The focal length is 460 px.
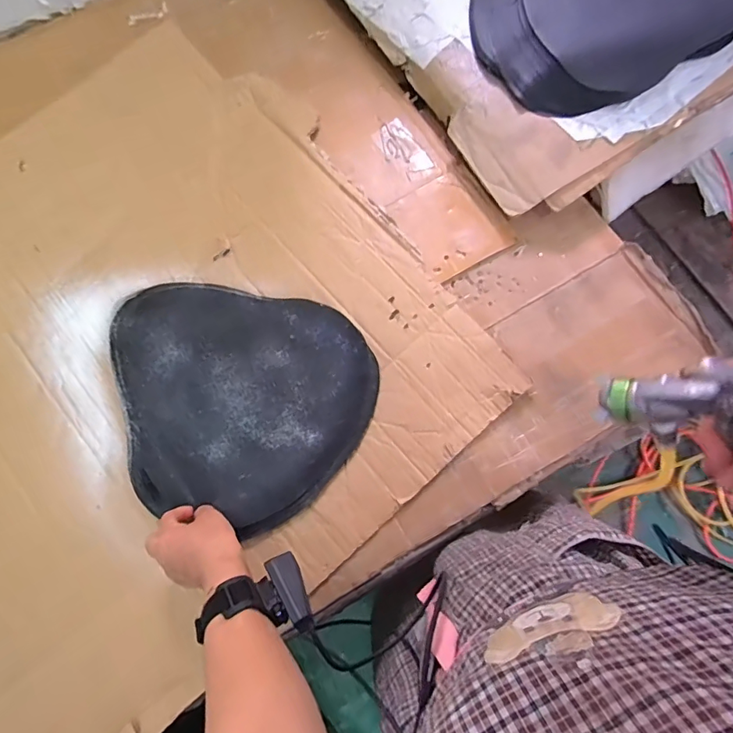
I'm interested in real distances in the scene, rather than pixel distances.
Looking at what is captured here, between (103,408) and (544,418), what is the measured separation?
61.2cm

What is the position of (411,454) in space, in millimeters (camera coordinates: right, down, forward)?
(60, 117, 617)

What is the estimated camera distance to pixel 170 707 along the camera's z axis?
1.755 ft

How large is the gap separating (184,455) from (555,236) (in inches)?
24.62

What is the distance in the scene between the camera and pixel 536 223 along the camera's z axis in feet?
2.315

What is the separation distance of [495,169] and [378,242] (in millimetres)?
207

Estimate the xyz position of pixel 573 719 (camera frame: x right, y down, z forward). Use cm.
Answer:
(9.8, 16.6, 21.7)

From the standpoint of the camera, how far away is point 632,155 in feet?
2.261

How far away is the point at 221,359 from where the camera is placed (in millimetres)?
644

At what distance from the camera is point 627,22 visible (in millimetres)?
656

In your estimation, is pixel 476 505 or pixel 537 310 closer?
pixel 476 505

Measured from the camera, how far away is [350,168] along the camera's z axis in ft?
2.420

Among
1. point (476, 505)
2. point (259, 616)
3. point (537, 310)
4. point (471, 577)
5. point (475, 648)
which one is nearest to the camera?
point (475, 648)

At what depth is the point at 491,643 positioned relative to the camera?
0.283 m

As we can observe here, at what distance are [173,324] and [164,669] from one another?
437mm

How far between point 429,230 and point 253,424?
38.4 cm

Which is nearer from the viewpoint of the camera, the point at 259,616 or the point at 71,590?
the point at 259,616

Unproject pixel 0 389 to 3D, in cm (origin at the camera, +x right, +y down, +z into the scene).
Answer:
(-52.6, 3.3, 66.2)

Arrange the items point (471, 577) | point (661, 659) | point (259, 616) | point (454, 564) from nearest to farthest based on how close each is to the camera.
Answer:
point (661, 659) < point (259, 616) < point (471, 577) < point (454, 564)

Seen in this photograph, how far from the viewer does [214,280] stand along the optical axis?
69.9 cm

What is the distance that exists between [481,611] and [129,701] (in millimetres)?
436

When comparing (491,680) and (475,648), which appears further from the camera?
(475,648)

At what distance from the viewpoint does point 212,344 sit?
649 mm
